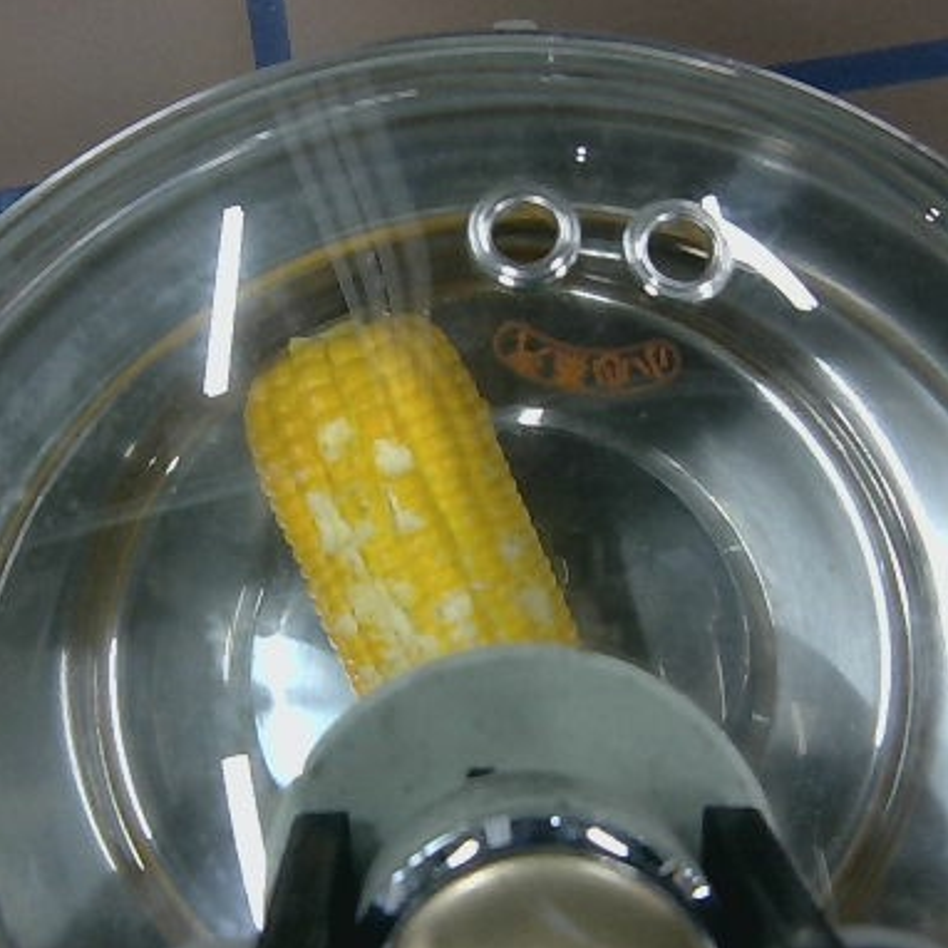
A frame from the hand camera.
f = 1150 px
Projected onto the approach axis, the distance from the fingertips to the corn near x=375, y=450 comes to 7.1 cm.
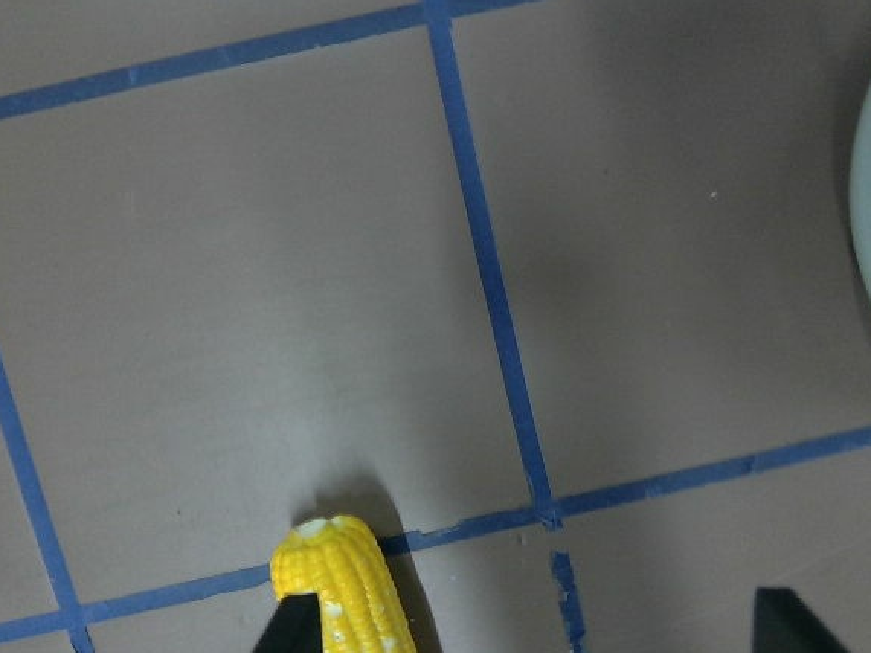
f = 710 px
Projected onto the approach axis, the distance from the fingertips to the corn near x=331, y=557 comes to 13.4 cm.
